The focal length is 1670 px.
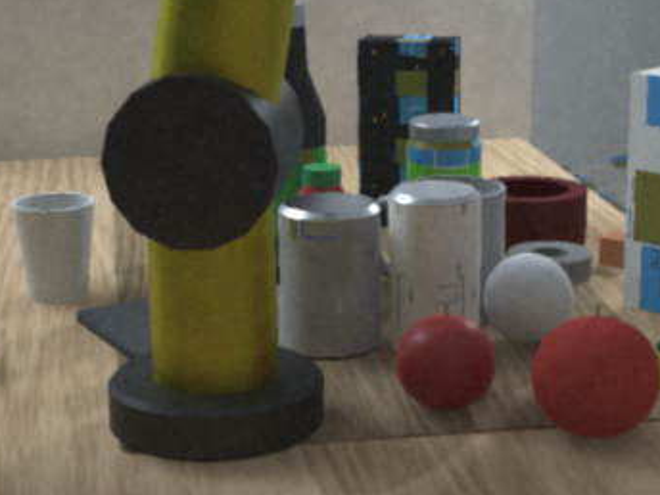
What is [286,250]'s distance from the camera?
1.20 metres

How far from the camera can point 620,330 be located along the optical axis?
3.389 ft

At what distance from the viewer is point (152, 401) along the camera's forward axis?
3.387 feet

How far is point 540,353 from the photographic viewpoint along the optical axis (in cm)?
104.7

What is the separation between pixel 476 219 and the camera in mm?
1186

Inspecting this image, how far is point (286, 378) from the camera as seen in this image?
3.508 ft

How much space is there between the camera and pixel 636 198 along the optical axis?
1308mm

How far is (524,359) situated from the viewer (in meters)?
1.21

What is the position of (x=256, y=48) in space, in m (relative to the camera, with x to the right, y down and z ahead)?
(-0.044, -0.117, 0.992)

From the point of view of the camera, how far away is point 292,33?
136.3 cm
